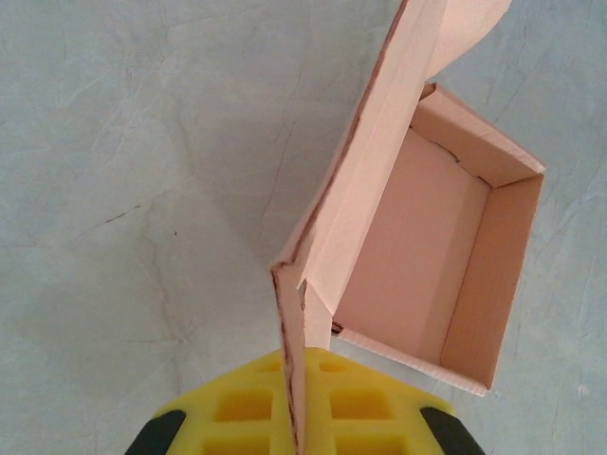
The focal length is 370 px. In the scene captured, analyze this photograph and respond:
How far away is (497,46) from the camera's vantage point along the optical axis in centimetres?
29.6

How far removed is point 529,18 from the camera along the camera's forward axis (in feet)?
1.033

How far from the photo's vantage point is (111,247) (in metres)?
0.177

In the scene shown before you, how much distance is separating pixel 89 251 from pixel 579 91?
0.412m

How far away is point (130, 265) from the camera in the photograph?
180 mm

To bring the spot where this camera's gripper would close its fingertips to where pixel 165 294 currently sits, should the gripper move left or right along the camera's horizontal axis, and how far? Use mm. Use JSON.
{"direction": "left", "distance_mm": 67}

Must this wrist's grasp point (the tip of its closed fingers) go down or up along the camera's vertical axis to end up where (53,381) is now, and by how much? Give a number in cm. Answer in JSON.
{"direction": "down", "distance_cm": 3.3}

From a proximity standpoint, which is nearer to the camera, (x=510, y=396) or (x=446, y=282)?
(x=446, y=282)

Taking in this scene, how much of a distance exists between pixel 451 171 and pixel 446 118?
4.9cm

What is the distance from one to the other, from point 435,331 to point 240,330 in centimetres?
13.3

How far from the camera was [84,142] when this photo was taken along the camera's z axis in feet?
0.574

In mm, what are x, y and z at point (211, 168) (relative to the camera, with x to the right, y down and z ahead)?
(-46, -32, 198)

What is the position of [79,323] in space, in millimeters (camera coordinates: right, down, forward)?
(-101, 44, 169)

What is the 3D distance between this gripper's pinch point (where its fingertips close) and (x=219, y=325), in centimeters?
11.2

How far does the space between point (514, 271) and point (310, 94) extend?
0.547 feet

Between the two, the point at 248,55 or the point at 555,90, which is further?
the point at 555,90

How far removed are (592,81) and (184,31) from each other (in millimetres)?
368

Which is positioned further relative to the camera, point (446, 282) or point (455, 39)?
point (446, 282)

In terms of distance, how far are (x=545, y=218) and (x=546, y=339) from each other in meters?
0.099

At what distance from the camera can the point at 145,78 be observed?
0.617ft

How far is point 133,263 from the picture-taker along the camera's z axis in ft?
0.591

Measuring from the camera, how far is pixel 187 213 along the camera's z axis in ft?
0.630

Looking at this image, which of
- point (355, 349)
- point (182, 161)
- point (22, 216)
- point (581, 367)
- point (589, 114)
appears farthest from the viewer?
point (589, 114)

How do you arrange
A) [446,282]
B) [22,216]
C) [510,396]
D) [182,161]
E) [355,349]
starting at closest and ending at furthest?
[22,216] < [182,161] < [355,349] < [446,282] < [510,396]

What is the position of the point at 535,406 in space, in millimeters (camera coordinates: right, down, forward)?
(184, 138, 286)

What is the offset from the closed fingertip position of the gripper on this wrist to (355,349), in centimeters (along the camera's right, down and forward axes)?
(3.4, 3.8, 13.3)

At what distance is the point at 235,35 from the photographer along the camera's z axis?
0.208 meters
